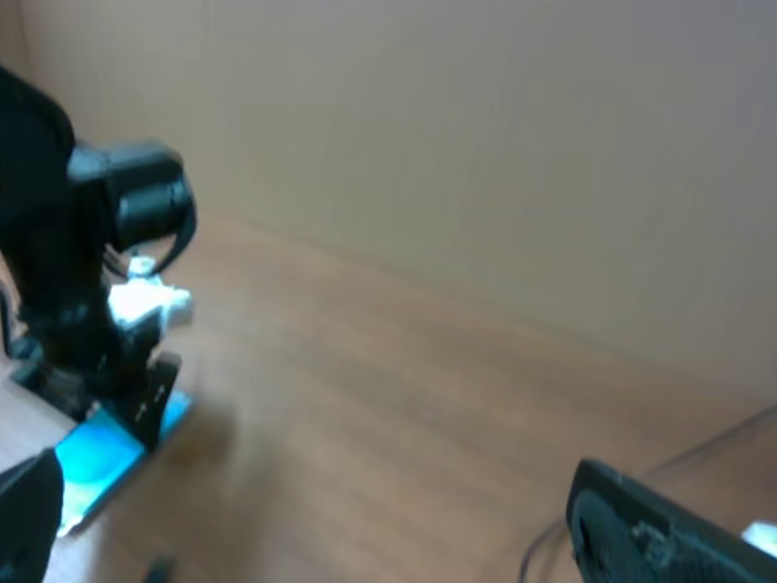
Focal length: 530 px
Prompt: In the left-right direction, how far is the phone at pixel (x=101, y=452) from the fingers in centimetres? A rough figure will do. Answer in JSON. Positive means right.
Response: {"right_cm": -17}

Prompt: For this image, determine the depth of the phone at pixel (x=101, y=452). Answer in centimetres. A rough figure will do. Answer in JSON.
Response: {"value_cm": 41}

